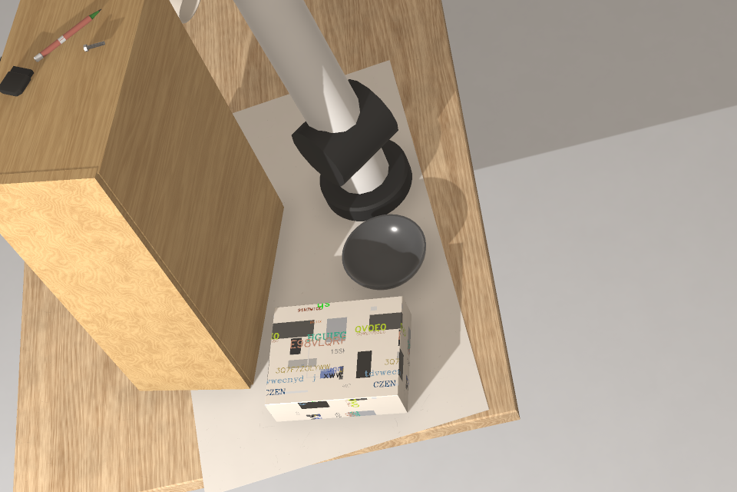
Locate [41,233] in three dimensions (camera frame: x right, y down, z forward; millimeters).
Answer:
(-398, -15, 1656)

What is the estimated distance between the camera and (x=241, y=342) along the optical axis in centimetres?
193.3

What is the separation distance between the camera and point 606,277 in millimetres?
2695

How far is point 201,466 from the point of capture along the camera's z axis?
1.92m

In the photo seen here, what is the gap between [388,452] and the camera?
2614mm

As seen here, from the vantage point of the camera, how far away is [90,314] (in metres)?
1.82

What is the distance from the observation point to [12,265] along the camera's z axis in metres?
3.12

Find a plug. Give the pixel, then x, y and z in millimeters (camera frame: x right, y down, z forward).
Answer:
(16, 81), at (-425, -199, 1643)

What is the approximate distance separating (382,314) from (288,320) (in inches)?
5.51

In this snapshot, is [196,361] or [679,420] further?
[679,420]

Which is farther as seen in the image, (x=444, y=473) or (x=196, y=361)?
(x=444, y=473)

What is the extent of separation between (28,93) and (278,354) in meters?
0.52

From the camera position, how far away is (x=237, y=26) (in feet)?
7.79

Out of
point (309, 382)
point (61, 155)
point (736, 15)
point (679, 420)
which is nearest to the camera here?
point (61, 155)

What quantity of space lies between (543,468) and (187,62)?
112.0 centimetres

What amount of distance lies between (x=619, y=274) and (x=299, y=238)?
2.799 feet

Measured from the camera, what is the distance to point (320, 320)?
193.3 cm

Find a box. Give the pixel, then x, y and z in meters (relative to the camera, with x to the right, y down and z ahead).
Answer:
(339, 360), at (-0.040, 0.158, 1.889)

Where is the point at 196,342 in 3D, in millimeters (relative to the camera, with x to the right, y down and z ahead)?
(-235, 132, 1860)
